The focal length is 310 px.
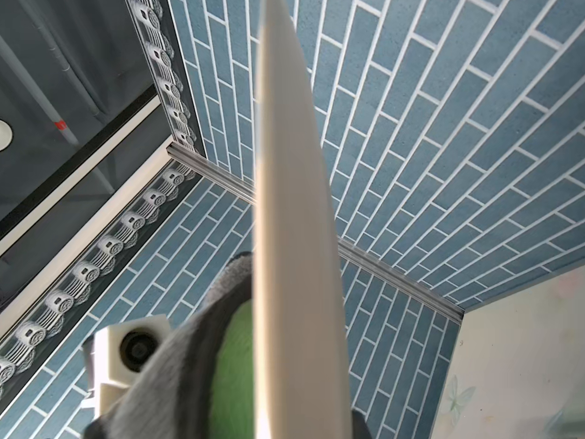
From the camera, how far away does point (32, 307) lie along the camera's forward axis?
0.719 metres

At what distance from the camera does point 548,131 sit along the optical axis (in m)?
0.402

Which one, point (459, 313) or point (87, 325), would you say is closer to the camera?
point (87, 325)

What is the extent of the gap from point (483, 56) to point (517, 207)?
25.4 centimetres

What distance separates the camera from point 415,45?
16.66 inches

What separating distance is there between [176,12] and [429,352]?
0.891m

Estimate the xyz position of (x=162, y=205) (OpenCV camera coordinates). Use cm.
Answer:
(-33.5, -2.9, 87.2)

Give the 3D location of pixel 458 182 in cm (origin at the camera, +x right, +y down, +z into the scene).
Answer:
(29.5, -5.9, 53.6)

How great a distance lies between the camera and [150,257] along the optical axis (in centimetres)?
81.1

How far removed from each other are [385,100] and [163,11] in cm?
42.3

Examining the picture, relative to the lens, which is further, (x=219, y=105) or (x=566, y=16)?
(x=219, y=105)

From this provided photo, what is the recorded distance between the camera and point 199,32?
0.611 m

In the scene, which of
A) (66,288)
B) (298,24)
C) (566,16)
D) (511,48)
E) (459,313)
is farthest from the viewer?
(459,313)

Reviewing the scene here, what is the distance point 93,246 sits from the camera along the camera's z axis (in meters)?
0.799

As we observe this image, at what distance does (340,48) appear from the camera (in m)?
0.485

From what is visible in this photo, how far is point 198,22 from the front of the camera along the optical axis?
1.946 ft

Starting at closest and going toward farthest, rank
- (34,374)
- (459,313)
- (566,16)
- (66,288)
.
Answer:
(566,16) → (34,374) → (66,288) → (459,313)

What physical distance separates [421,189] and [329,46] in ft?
0.943

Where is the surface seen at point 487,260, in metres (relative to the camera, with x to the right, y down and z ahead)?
(0.421, 0.084, 0.634)

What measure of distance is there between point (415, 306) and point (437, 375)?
0.173 meters

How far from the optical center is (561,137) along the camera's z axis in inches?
15.69

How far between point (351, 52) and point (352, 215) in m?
0.371

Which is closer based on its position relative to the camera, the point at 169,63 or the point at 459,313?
the point at 169,63
